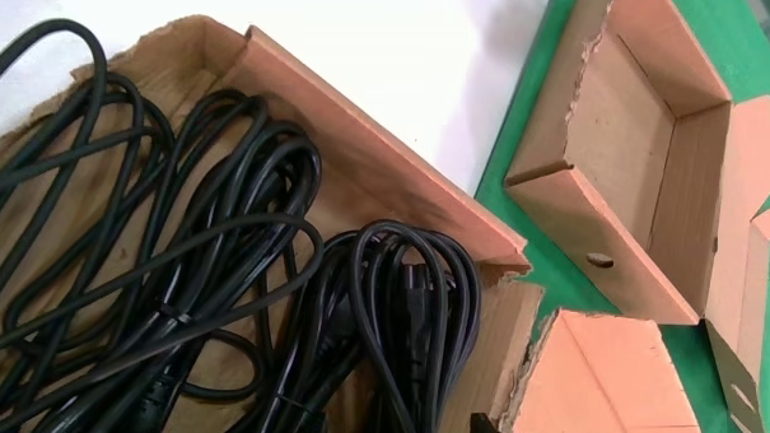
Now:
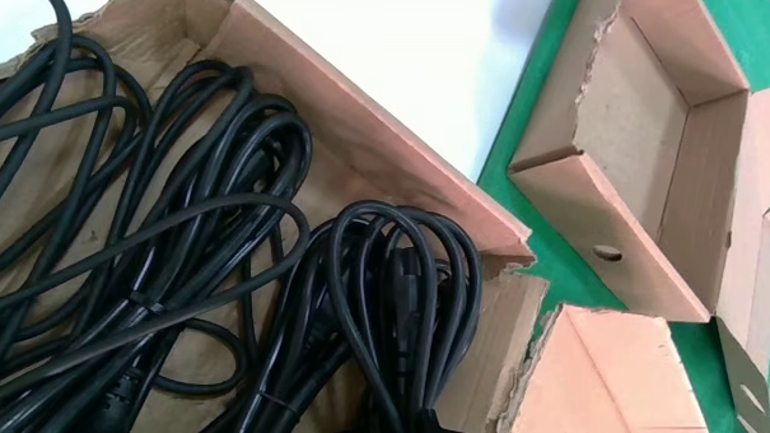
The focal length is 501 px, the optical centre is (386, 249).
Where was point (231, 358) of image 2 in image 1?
[250, 365]
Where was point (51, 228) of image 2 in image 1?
[87, 248]
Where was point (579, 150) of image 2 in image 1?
[570, 165]
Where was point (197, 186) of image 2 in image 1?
[219, 208]
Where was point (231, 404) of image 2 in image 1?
[250, 408]
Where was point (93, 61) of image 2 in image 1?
[124, 95]
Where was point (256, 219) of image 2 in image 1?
[273, 236]
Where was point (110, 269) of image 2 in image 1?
[140, 285]
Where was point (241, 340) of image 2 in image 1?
[259, 348]
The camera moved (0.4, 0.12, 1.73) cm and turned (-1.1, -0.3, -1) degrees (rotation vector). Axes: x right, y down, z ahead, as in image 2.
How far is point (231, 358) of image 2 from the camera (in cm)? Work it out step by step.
Match in image 1: (250, 365)
Lens distortion: small
Without the rotation = (250, 365) rotated by (1.1, 0.3, 1) degrees = (251, 352)
Parallax in x = 251 - 231 = 20 px
Pixels from centre = 251 - 386 = -135 px
Depth = (focal length × move right - pixels from centre × move ahead) / parallax = (501 × 0.4 - (-135) × 1.73) / 20 = (200.4 - (-233.55)) / 20 = 433.95 / 20 = 21.7 cm
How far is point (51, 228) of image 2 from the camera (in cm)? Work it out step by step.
Match in image 1: (87, 248)
Lens distortion: small
Without the rotation = (87, 248) rotated by (1.1, 0.3, 1) degrees = (91, 233)
Parallax in x = 91 - 51 = 40 px
Pixels from centre = 91 - 386 = -295 px
Depth = (focal length × move right - pixels from centre × move ahead) / parallax = (501 × 0.4 - (-295) × 1.73) / 40 = (200.4 - (-510.35)) / 40 = 710.75 / 40 = 17.8 cm
